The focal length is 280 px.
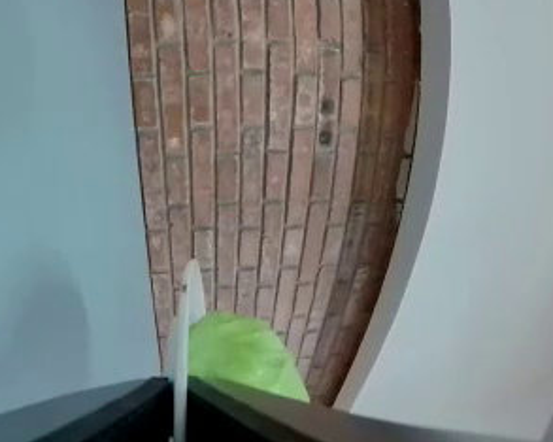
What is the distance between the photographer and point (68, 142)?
8.99 inches

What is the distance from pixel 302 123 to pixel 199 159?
0.25 metres

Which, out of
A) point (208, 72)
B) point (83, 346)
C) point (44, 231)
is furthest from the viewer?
point (208, 72)

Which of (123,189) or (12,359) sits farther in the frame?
(123,189)

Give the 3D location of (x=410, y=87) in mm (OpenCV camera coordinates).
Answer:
(342, -320, 694)

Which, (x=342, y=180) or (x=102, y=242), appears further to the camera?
(x=342, y=180)

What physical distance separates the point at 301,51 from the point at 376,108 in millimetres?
223

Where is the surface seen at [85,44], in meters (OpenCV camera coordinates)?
(-0.213, -0.227, 0.265)

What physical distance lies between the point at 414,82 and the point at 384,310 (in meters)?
0.60

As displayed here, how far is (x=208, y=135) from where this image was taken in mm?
595

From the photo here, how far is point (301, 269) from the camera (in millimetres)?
789

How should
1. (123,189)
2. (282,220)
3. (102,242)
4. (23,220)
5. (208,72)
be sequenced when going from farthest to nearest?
(282,220), (208,72), (123,189), (102,242), (23,220)

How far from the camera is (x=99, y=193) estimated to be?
317 mm

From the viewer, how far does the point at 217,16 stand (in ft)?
1.69

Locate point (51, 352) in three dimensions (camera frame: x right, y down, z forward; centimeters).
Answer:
(-17.8, 11.2, 16.9)

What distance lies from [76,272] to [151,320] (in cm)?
48.2

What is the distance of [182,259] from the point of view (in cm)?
67.9

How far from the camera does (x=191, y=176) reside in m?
0.61

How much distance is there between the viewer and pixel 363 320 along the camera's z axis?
3.059 ft

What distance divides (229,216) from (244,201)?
5.1 cm

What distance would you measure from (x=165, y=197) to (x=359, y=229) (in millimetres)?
512

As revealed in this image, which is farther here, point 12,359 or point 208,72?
point 208,72

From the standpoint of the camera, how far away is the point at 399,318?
78.3cm
